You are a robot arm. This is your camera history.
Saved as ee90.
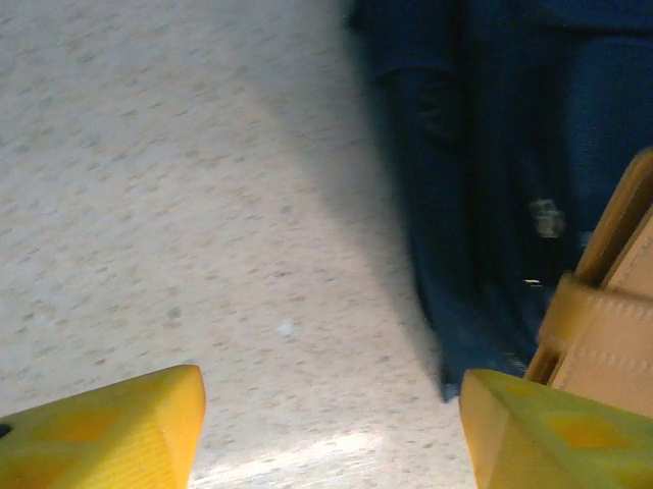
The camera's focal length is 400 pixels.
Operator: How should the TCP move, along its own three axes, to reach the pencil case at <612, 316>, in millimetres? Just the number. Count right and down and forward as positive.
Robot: [81, -3, 25]
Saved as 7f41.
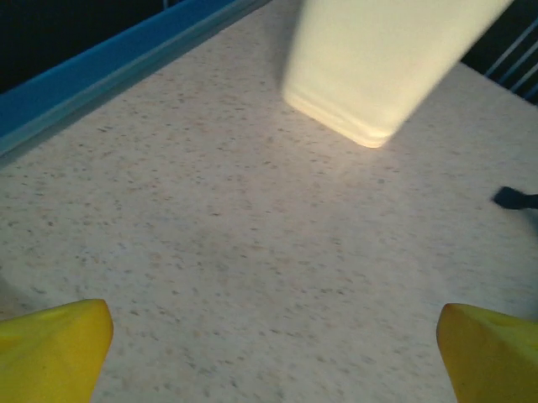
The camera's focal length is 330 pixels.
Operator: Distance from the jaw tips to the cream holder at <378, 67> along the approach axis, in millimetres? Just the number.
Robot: 195
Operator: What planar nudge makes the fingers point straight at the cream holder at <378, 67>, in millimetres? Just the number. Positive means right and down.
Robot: [77, -51]
